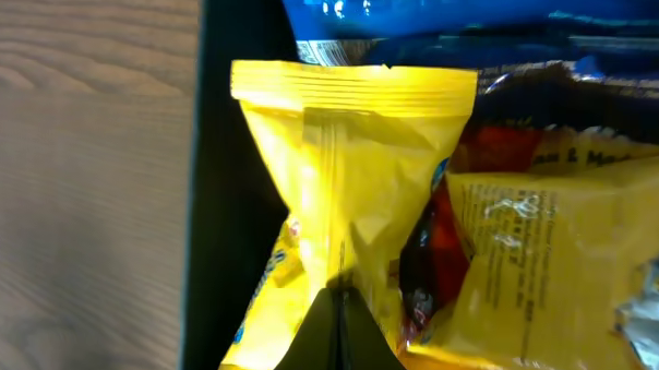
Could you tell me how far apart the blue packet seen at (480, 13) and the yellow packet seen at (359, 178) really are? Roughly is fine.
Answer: approximately 6 centimetres
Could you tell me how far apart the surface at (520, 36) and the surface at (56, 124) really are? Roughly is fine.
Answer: approximately 32 centimetres
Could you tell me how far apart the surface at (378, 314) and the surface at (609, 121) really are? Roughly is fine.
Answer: approximately 8 centimetres
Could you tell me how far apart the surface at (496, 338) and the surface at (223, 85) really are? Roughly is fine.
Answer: approximately 11 centimetres
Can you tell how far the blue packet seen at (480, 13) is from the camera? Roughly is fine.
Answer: approximately 10 centimetres
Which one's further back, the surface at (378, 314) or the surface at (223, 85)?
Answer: the surface at (223, 85)
